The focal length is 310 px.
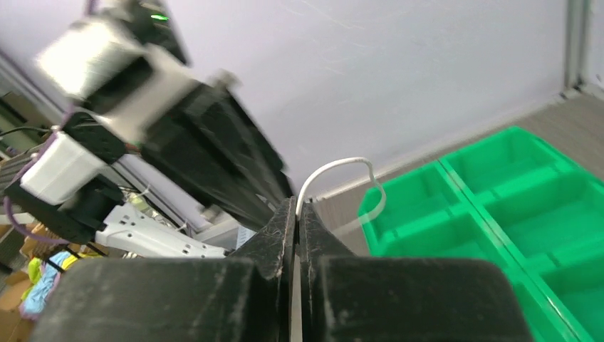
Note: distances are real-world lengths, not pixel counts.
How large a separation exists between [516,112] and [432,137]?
17.8 cm

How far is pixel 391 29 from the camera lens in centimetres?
59.9

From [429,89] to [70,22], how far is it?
72.6 centimetres

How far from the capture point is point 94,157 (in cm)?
33.9

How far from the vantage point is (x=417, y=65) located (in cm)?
64.6

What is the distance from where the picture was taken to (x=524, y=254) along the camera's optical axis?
45.7cm

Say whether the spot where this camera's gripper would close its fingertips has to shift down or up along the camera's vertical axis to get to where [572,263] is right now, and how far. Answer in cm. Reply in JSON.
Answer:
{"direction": "down", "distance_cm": 9.0}

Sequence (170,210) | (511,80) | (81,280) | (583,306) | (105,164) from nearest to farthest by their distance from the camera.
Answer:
(81,280)
(105,164)
(583,306)
(511,80)
(170,210)

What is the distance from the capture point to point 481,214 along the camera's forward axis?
0.448 m

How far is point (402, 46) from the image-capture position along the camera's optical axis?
2.034ft

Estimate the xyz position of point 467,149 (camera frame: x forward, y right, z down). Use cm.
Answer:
(55.0, 29.4, -4.1)

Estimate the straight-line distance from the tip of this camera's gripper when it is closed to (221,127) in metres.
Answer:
0.074

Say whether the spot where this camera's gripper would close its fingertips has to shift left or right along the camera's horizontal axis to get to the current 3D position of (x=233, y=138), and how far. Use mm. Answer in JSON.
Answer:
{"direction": "left", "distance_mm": 40}

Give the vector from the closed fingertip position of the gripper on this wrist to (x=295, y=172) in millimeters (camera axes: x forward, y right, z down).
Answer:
(653, -17, -17)

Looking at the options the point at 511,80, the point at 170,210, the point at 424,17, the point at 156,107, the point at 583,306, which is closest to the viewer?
the point at 156,107

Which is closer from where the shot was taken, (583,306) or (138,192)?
(583,306)

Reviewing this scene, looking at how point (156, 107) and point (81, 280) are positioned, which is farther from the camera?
point (156, 107)

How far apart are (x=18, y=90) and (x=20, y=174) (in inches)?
13.91

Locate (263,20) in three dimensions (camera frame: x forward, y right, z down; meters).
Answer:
(0.579, -0.075, -0.286)

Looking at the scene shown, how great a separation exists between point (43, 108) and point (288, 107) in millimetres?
523

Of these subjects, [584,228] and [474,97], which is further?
[474,97]

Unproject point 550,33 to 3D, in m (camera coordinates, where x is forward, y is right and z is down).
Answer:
(0.617, 0.500, -0.280)

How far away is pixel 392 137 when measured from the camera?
752 millimetres

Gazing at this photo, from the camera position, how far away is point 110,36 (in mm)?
146

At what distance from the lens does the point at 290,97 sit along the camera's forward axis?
26.62 inches

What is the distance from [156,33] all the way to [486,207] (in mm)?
477

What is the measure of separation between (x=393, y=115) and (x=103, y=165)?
0.583 meters
